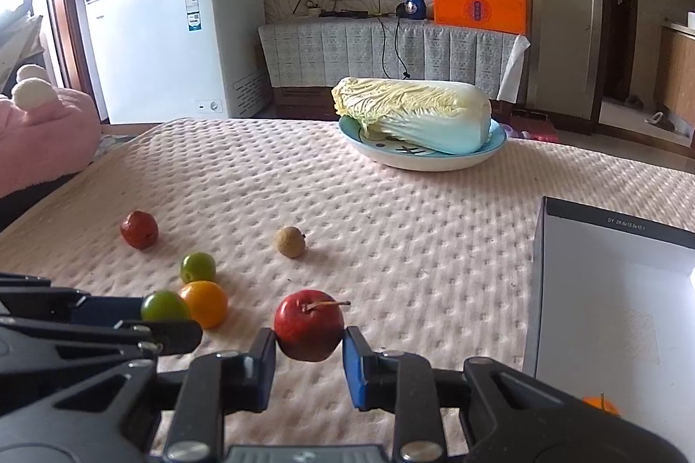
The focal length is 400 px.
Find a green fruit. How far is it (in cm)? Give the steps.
Position in the image: (197, 267)
Endpoints: (180, 269), (216, 265)
Size in pixels = sqrt((216 - 180)^2 + (269 - 265)^2) = 36 px
Real size ≈ 2.6 cm
Distance from the camera = focal length * real size / size in pixels = 400 * 2.6 / 36 = 28.9 cm
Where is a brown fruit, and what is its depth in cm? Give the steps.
Position in the image: (289, 240)
Endpoints: (279, 230), (302, 253)
Size in pixels = sqrt((302 - 279)^2 + (253 - 230)^2) = 33 px
Real size ≈ 2.5 cm
Distance from the camera = focal length * real size / size in pixels = 400 * 2.5 / 33 = 30.3 cm
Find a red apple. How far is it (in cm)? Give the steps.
Position in the image: (307, 322)
Endpoints: (301, 360), (316, 290)
Size in pixels = sqrt((316 - 301)^2 + (360 - 290)^2) = 72 px
Real size ≈ 2.6 cm
Distance from the camera = focal length * real size / size in pixels = 400 * 2.6 / 72 = 14.4 cm
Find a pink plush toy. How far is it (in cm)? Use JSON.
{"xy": [36, 136], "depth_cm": 39.9}
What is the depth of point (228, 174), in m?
0.438
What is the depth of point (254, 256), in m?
0.315
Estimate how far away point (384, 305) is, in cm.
25.8
